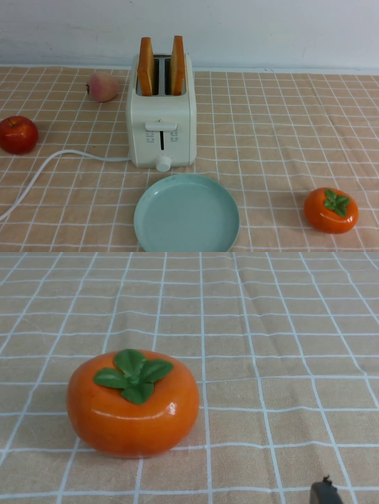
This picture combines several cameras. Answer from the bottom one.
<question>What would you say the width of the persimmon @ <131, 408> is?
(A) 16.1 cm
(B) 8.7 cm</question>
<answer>(B)</answer>
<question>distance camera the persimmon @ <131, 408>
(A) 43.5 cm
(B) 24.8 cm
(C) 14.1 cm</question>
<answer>(B)</answer>
